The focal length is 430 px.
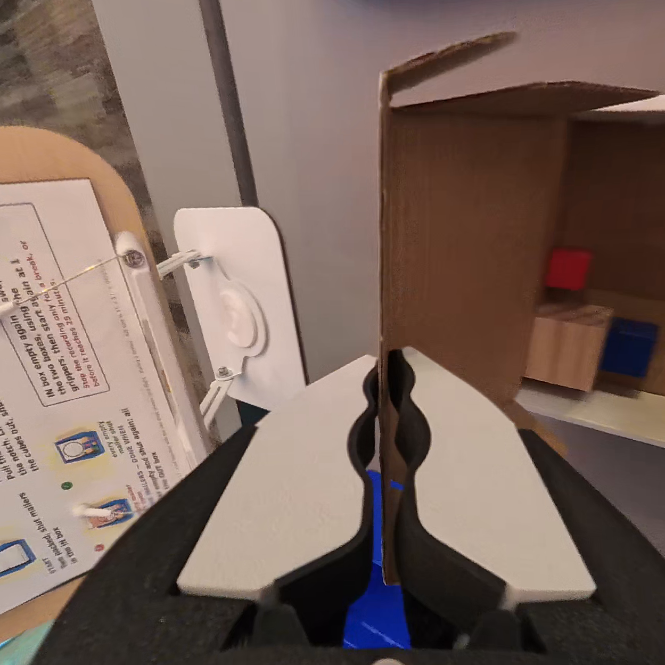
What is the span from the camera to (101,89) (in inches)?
72.77

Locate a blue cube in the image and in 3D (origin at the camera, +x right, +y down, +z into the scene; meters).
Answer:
[629, 347], at (0.171, 0.010, 0.220)

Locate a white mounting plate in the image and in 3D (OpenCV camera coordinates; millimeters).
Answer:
(236, 301), at (-91, -27, 477)

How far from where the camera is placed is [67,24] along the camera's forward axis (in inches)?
72.71

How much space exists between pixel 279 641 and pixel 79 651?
0.03m

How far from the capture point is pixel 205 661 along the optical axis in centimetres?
5.0

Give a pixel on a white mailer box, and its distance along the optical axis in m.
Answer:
(618,419), 0.217 m

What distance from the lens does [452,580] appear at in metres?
0.06

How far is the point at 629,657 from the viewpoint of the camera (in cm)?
4.5

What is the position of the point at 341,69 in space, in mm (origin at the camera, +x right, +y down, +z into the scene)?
(13, -176, 323)

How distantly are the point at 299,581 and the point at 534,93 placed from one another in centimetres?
14.6

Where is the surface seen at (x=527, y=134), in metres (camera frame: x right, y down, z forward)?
(0.085, -0.081, 0.182)

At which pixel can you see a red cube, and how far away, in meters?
[567, 269], 0.231 meters

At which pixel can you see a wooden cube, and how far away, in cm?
(565,345), 22.9 cm

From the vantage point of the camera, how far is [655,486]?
250 mm

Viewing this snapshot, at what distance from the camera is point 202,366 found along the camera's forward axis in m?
0.60

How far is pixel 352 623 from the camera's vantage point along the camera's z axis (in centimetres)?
46.3
